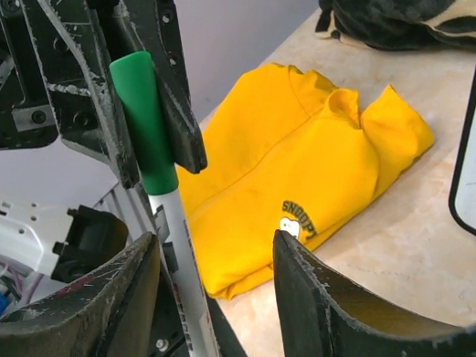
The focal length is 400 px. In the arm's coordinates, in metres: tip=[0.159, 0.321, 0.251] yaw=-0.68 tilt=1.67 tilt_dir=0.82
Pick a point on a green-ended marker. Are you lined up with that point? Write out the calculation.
Green-ended marker: pixel (132, 69)
Spot straight below the gripper: (217, 238)
Error right in the picture ≈ 0.017 m (as if seen from straight overhead; perspective puts the point's pixel left of the landing spot)
Error up in the picture ≈ 0.006 m
Picture right, in the arm's axes = (cos(yaw), sin(yaw)) = (cos(-0.68), sin(-0.68)) = (0.778, -0.629)
Picture up, in the arm's axes = (-sin(yaw), cos(yaw)) = (0.629, 0.778)
Move = error right × picture right + error up × picture up = 0.017 × (0.778, -0.629) + 0.006 × (0.629, 0.778) = (0.017, -0.006) m
New position = tip + move = (0.159, 0.321) + (0.017, -0.006) = (0.176, 0.315) m
Distance to move = √(0.017² + (-0.006)²) = 0.018 m
Lined up (within 0.02 m)? 0.018 < 0.02, so yes
